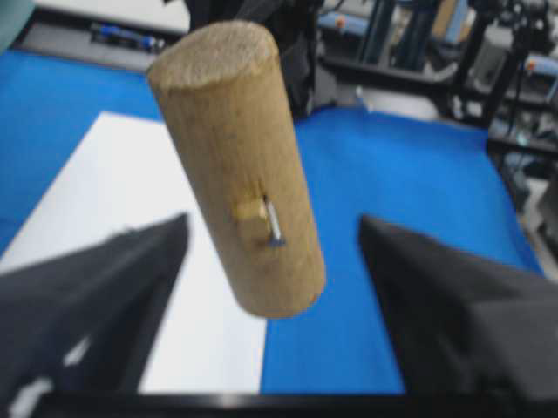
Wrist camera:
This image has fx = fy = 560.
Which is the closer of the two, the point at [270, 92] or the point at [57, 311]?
the point at [57, 311]
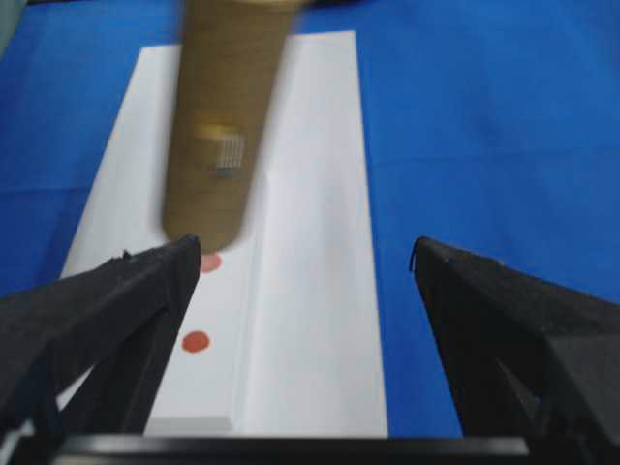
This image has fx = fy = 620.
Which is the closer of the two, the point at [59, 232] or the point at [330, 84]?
the point at [59, 232]
